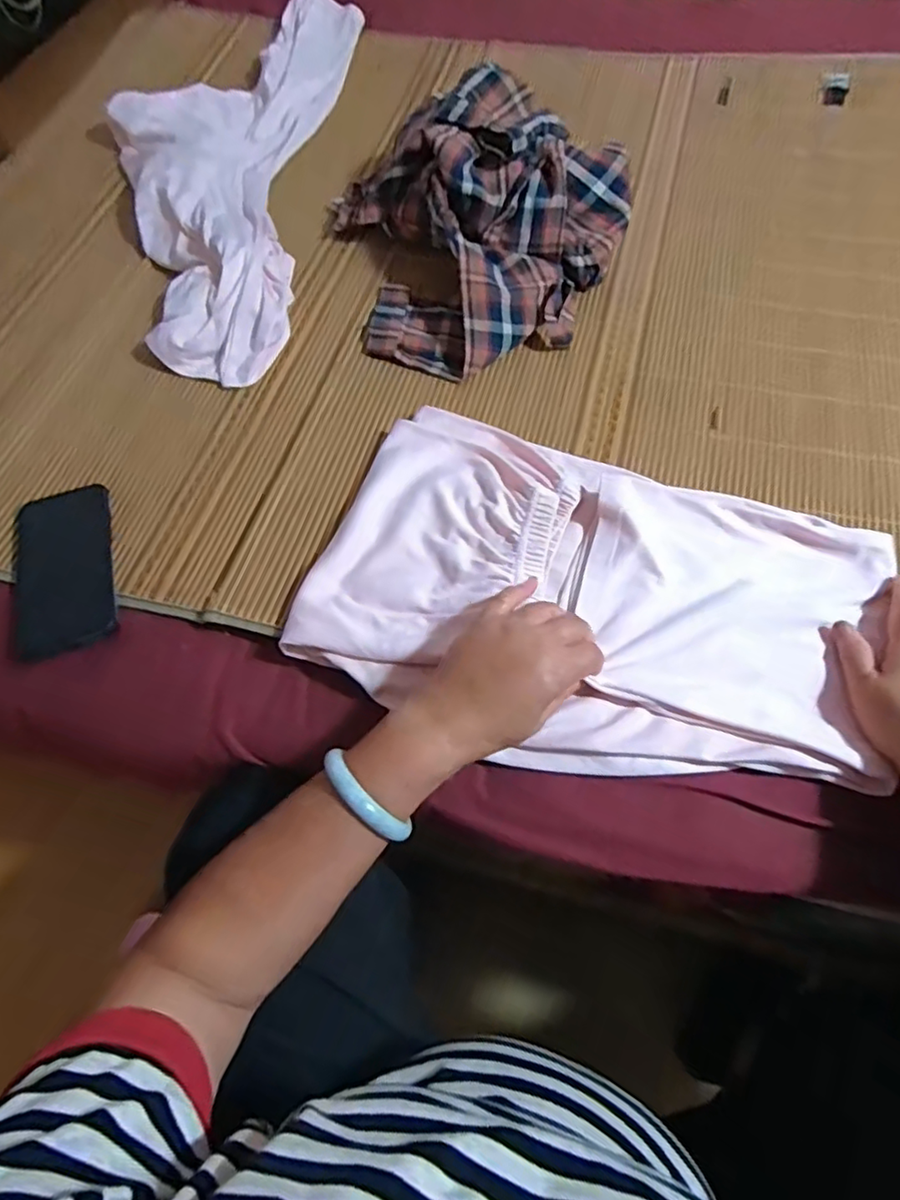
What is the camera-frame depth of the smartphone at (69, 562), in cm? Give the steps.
Edge pixels: (63, 491), (62, 654)
True size across the view ≈ 14.2 cm
Apparent size = √((63 - 62)² + (654 - 491)²) = 163 px
Focal length ≈ 610 px
Distance = focal length × true size / apparent size = 610 × 14.2 / 163 = 53.1 cm
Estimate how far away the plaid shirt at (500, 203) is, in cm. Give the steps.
Edge pixels: (547, 109), (380, 359)
True size across the view ≈ 32.3 cm
Apparent size = √((547 - 380)² + (359 - 109)²) = 301 px
Distance = focal length × true size / apparent size = 610 × 32.3 / 301 = 65.5 cm
